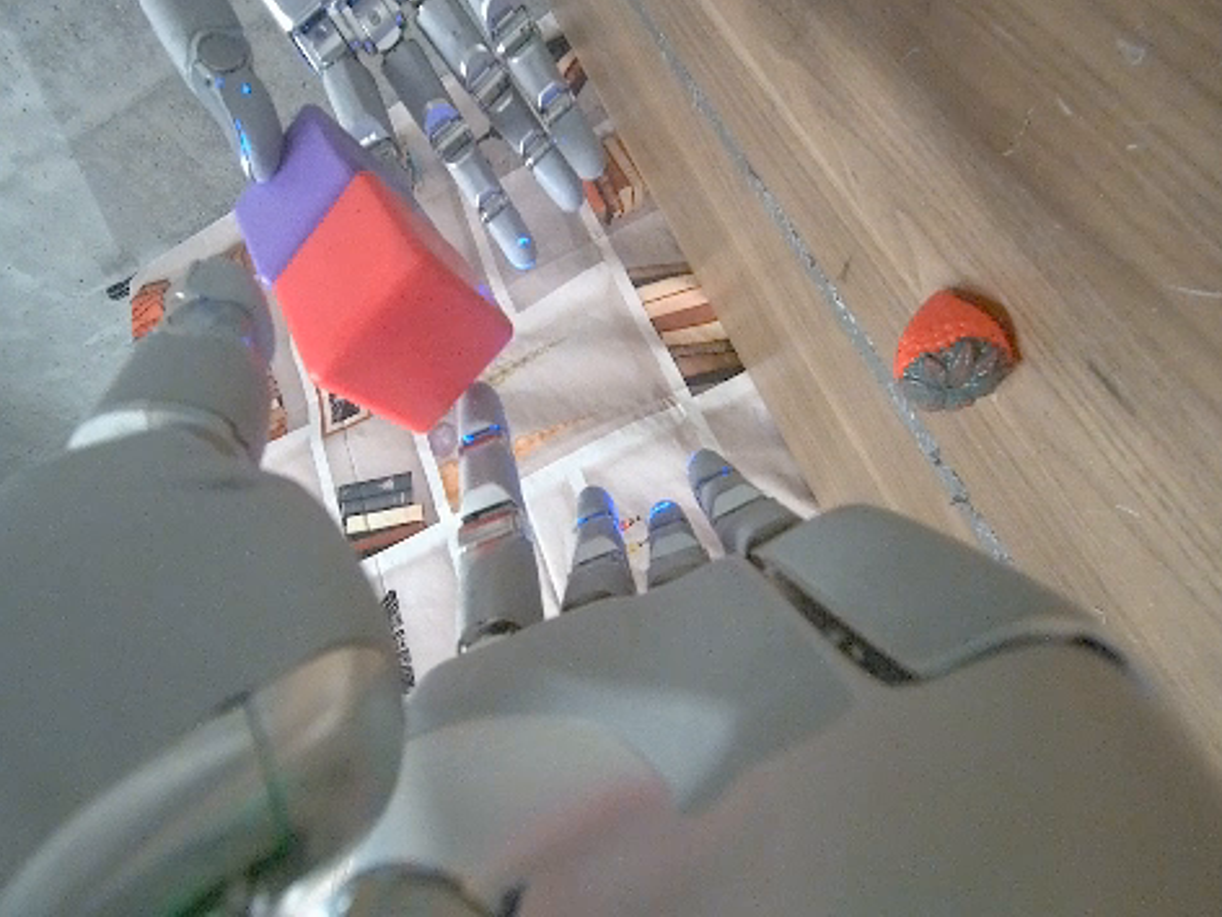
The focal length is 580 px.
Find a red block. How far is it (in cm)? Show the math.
Location: (402, 332)
Endpoints: (305, 244), (469, 383)
Size in pixels = sqrt((469 - 305)**2 + (383 - 244)**2) = 215 px
Actual size ~ 5.3 cm
Distance from the camera = focal length * actual size / size in pixels = 580 * 5.3 / 215 = 14.3 cm
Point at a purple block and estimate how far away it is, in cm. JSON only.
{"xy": [286, 203], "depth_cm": 16.0}
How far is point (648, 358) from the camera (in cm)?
68.5
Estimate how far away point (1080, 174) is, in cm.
17.9
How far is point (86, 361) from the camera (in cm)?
113.5
